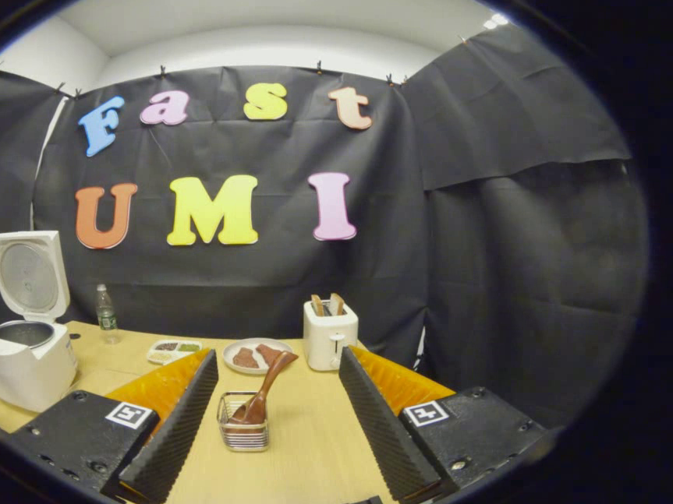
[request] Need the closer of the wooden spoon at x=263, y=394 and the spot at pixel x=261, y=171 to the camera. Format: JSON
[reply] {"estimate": "wooden spoon at x=263, y=394"}
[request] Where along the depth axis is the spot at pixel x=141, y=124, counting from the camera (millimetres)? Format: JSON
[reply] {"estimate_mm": 733}
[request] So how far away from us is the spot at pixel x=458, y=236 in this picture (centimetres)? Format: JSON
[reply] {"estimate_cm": 91.3}
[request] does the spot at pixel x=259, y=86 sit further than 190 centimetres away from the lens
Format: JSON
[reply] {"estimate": false}
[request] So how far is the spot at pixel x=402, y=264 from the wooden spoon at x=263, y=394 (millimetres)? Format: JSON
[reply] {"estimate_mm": 844}
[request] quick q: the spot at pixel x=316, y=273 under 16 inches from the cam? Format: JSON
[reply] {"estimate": false}
